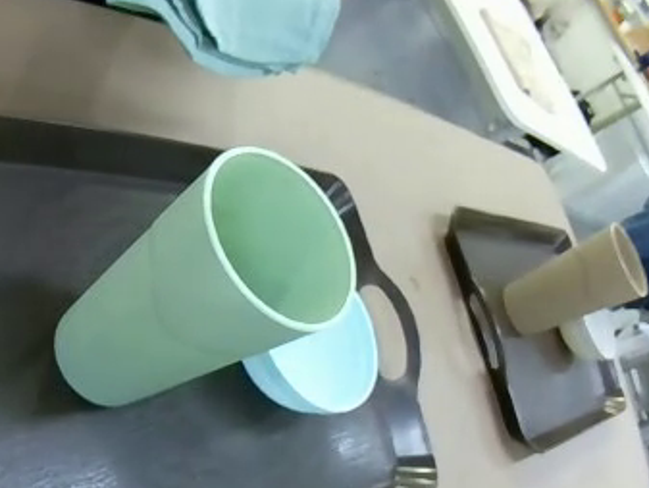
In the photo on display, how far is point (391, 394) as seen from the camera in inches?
22.53

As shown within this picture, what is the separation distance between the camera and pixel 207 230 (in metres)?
0.262

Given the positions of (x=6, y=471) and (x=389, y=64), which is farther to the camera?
(x=389, y=64)

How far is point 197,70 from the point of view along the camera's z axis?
0.571m

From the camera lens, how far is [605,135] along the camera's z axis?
4.145 metres

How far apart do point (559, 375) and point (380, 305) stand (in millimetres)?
364

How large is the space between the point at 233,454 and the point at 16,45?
0.316 meters

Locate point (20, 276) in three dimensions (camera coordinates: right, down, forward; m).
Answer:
(-0.171, 0.015, 0.366)

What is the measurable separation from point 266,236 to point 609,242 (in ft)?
1.651

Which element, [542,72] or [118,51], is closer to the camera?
[118,51]

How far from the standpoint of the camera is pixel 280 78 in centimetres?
66.0

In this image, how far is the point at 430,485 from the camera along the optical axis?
1.756 feet

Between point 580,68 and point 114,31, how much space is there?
14.104ft

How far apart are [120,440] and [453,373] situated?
0.392 m

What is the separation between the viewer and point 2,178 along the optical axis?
386mm

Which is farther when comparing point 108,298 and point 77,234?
point 77,234

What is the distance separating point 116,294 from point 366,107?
509 mm

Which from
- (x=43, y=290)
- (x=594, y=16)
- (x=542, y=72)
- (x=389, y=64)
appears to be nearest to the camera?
(x=43, y=290)

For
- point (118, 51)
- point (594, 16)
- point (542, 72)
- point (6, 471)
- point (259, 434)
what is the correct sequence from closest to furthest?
point (6, 471)
point (259, 434)
point (118, 51)
point (542, 72)
point (594, 16)

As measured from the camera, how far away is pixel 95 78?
18.89 inches

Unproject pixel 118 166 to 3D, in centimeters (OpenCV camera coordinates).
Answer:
(-13.6, -5.4, 45.2)

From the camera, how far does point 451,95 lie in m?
3.612

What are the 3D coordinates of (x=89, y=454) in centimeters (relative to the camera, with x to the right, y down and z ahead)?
(-12.7, 11.3, 35.0)
